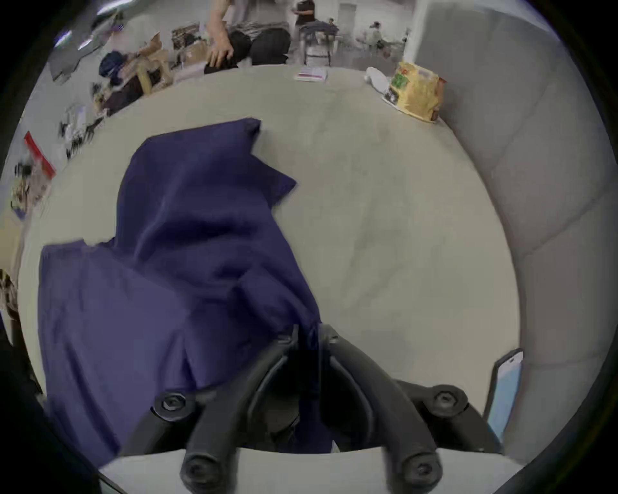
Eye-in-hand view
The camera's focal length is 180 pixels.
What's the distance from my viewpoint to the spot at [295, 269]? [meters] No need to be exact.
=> 0.12 meters
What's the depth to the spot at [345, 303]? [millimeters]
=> 125 millimeters
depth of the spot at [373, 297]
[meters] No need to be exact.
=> 0.13 meters
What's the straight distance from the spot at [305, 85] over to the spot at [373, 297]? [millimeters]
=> 419 millimeters
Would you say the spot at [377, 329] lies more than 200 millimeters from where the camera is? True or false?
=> False
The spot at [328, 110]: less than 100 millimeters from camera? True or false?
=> False
